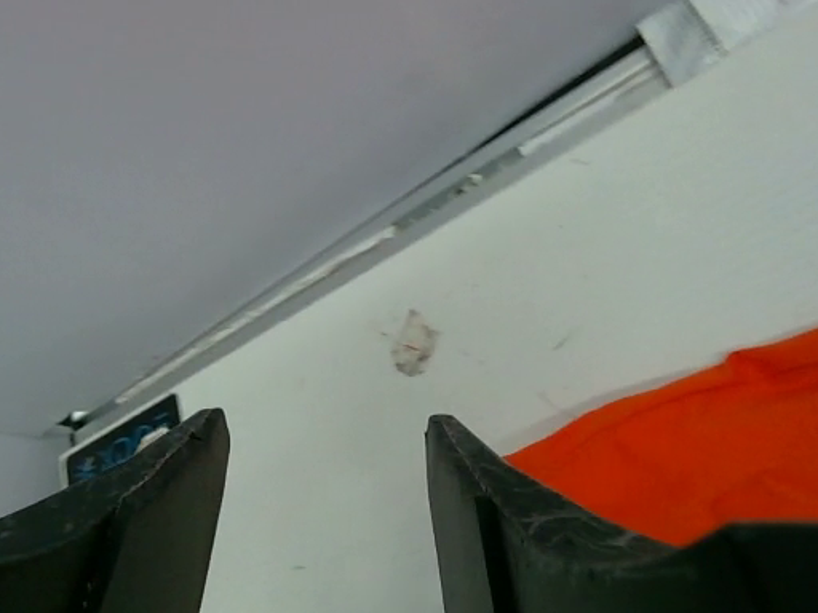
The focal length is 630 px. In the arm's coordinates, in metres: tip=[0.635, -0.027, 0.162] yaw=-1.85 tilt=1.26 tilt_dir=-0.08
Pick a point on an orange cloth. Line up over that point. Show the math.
Orange cloth: pixel (758, 438)
Going straight down, the gripper lands at: (508, 489)
Offset right in the picture ≈ 0.093 m
Offset up in the picture ≈ 0.011 m
Picture right, in the arm's axes = (cos(yaw), sin(yaw)) = (cos(-1.85), sin(-1.85)) = (-0.276, -0.961)
Picture up, in the arm's axes = (-sin(yaw), cos(yaw)) = (0.961, -0.276)
Move = offset right × picture right + offset up × picture up = 0.093 × (-0.276, -0.961) + 0.011 × (0.961, -0.276) = (-0.015, -0.092) m
Goal = tip + move = (0.635, -0.027) + (-0.015, -0.092) = (0.620, -0.119) m
Length of the move = √((-0.015)² + (-0.092)²) = 0.093 m
Already lined up (within 0.02 m)? 0.093 ≥ 0.02, so no
